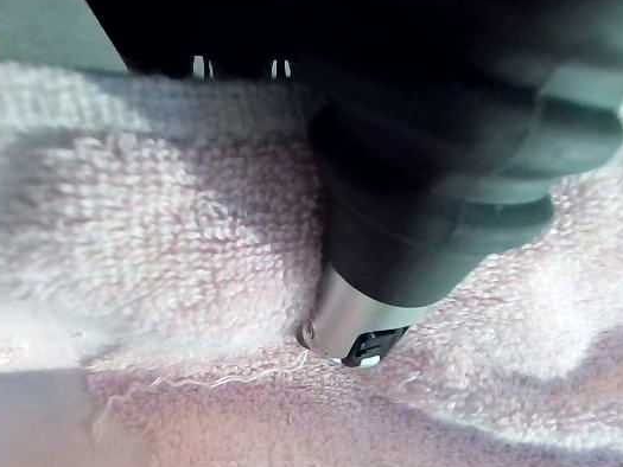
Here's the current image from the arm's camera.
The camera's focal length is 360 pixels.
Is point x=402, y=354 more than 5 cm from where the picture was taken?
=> Yes.
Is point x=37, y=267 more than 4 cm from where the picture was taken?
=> Yes.
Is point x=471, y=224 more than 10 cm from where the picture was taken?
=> No.
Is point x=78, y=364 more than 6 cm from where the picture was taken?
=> Yes.
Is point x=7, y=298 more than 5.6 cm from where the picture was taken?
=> Yes.
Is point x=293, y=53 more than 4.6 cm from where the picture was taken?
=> Yes.
